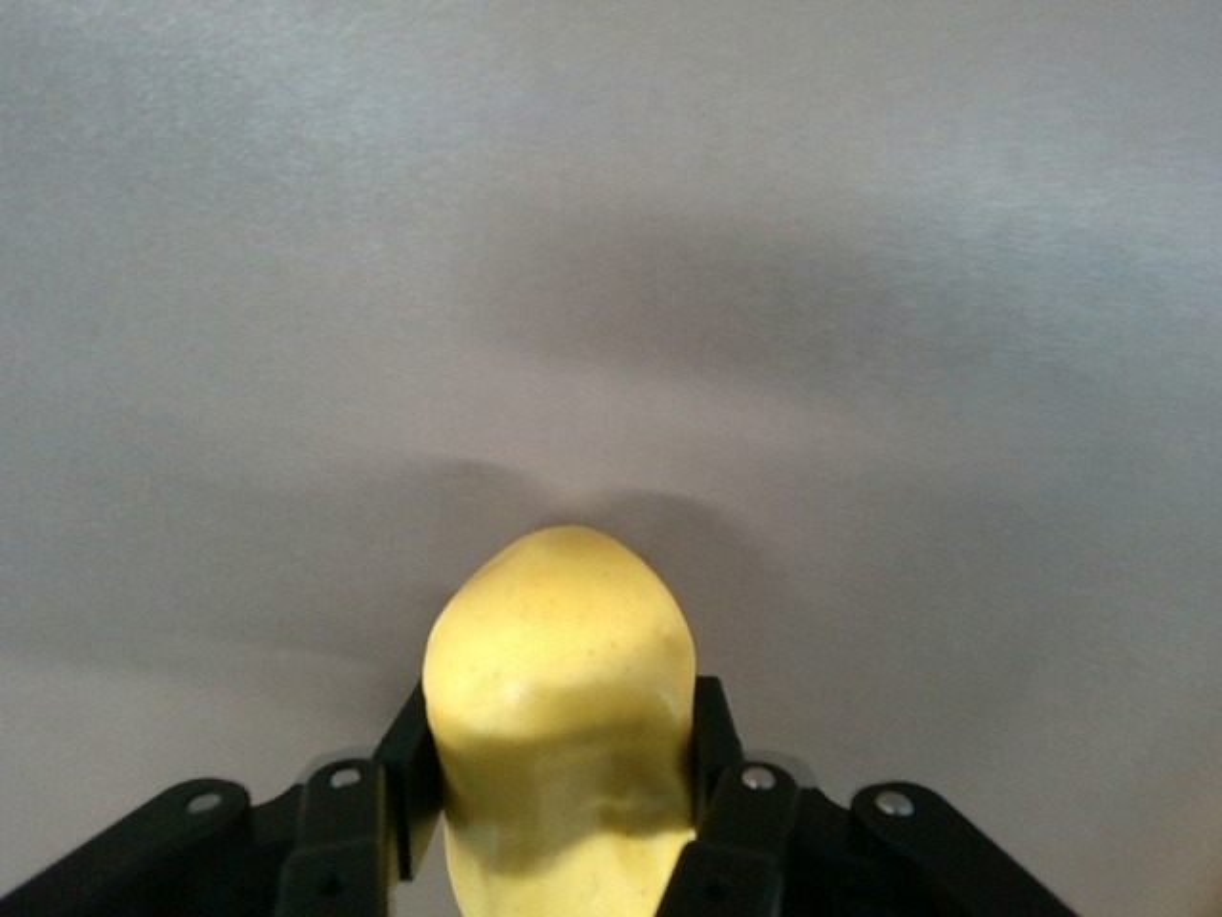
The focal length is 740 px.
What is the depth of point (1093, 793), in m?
0.19
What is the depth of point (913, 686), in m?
0.18
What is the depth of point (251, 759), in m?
0.19
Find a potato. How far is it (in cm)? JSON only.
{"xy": [556, 726], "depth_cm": 12.2}
